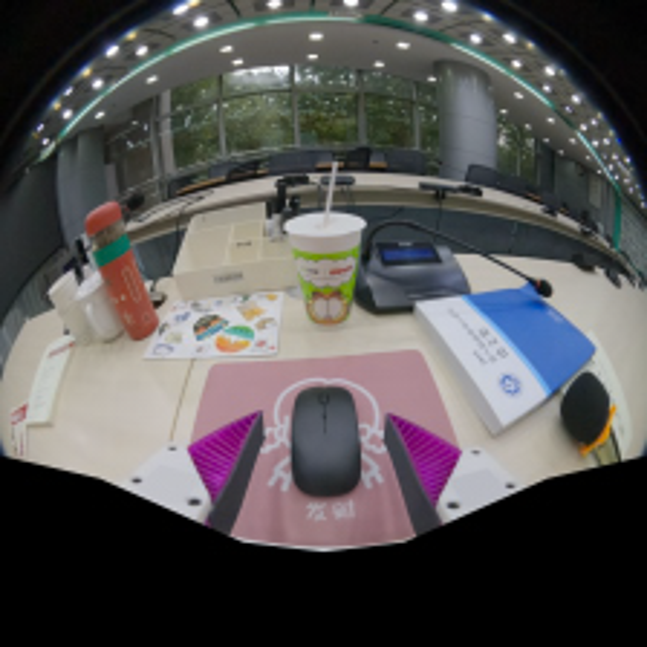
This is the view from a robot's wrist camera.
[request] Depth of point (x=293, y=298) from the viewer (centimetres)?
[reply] 39.6
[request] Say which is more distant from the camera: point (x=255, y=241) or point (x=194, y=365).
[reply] point (x=255, y=241)
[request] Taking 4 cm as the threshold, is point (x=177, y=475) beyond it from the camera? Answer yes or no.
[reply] yes
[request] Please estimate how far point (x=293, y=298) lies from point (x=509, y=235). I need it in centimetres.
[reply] 304.0
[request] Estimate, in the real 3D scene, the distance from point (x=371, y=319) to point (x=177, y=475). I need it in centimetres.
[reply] 30.9
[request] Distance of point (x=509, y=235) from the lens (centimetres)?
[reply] 221.8
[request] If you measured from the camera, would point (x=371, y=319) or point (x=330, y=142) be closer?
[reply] point (x=371, y=319)
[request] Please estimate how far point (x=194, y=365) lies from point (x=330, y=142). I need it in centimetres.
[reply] 512.9
